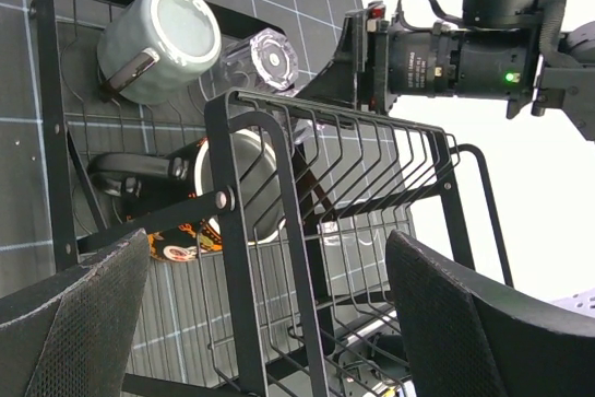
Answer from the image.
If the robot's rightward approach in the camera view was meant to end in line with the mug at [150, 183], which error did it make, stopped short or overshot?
overshot
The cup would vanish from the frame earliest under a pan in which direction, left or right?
right
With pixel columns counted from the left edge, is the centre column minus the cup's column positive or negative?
positive
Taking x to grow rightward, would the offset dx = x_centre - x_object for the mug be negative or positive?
positive
